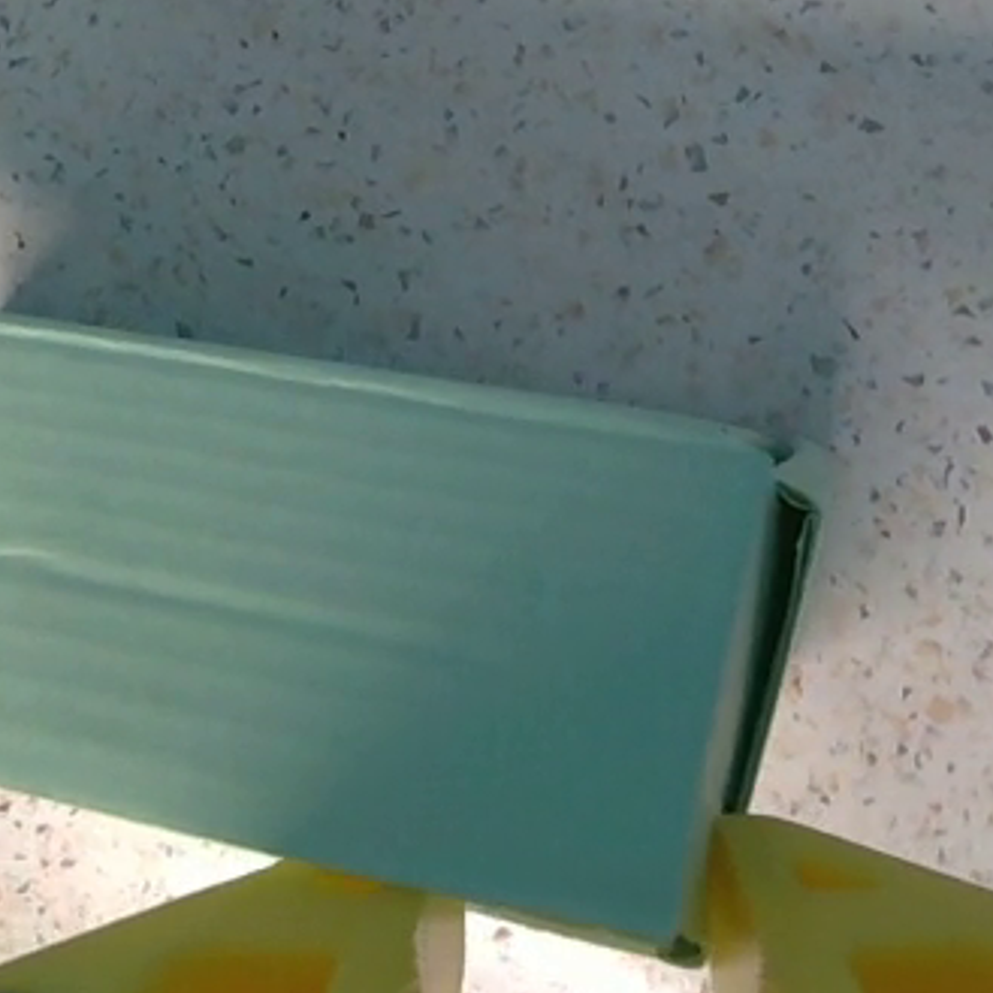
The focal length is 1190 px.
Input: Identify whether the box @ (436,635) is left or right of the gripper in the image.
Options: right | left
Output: left
